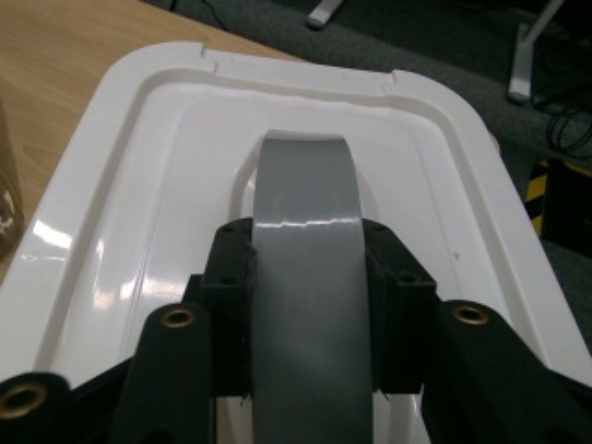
Which object has the greater depth, point (350, 93) or point (406, 287)?
a) point (350, 93)
b) point (406, 287)
=> a) point (350, 93)
I'd like the distance from the camera to point (93, 402).
a) 6.0 centimeters
b) 3.0 centimeters
c) 1.5 centimeters
=> a) 6.0 centimeters
Tell me how far it is between point (518, 215) and point (93, 402).
a) 22.2 centimeters
b) 12.3 centimeters
c) 72.5 centimeters
d) 40.1 centimeters
=> a) 22.2 centimeters
